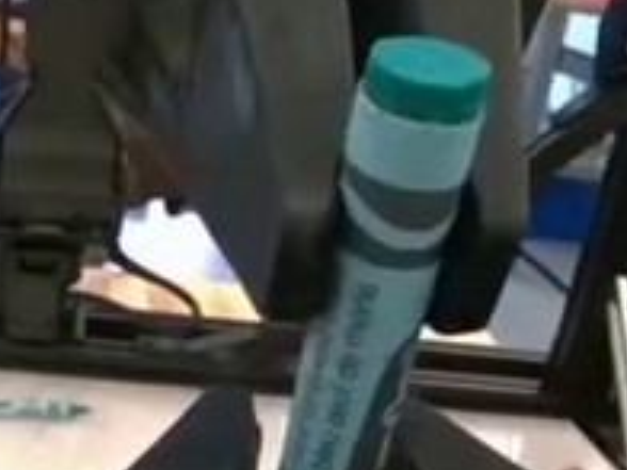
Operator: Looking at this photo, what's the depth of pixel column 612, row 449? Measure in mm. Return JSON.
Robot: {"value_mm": 674}
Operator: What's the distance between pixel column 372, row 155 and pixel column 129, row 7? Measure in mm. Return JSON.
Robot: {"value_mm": 94}
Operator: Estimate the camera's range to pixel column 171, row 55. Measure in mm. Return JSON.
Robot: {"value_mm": 142}
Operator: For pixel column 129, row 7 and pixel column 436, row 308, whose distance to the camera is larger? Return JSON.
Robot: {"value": "pixel column 129, row 7"}
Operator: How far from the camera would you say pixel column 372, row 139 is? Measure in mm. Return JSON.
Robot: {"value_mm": 79}
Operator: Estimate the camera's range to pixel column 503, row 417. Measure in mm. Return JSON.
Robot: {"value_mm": 688}
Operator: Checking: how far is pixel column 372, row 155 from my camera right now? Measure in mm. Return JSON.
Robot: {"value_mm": 79}
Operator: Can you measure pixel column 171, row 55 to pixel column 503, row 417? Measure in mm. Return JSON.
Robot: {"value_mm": 582}
